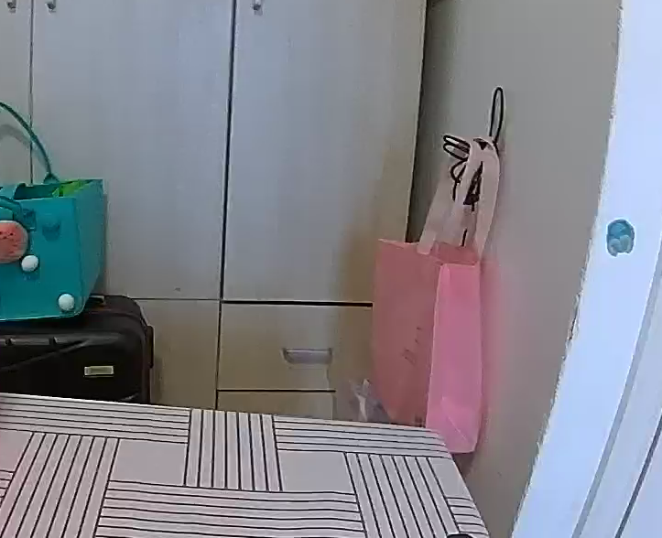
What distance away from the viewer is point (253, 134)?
1222mm

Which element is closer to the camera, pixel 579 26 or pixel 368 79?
pixel 579 26

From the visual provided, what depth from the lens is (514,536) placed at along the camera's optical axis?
770mm

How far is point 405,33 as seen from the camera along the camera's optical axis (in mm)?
1229

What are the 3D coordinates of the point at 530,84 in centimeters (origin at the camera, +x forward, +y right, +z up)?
(85.1, 26.5, 24.6)

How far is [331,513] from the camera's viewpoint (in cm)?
46.3

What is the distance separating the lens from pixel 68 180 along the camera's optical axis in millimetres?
1162

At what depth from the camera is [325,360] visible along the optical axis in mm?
1383

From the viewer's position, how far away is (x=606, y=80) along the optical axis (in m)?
0.653

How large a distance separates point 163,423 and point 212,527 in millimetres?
147

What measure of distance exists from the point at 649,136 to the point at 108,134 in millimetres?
887

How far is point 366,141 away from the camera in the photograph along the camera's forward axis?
4.172ft

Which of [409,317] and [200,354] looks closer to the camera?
[409,317]

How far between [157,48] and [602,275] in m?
0.834

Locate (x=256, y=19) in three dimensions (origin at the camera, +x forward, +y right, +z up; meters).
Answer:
(1.166, -0.116, 0.450)

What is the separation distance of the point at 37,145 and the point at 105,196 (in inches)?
6.18

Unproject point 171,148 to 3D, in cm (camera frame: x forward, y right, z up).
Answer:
(119.4, -27.7, 22.0)

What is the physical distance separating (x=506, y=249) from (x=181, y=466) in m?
0.564

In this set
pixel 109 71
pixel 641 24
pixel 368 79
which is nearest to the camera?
pixel 641 24

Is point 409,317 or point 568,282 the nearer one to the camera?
point 568,282

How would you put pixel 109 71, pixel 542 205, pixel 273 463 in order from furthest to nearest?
pixel 109 71 → pixel 542 205 → pixel 273 463

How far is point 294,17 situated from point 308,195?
0.332 m

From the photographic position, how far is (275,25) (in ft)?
3.856
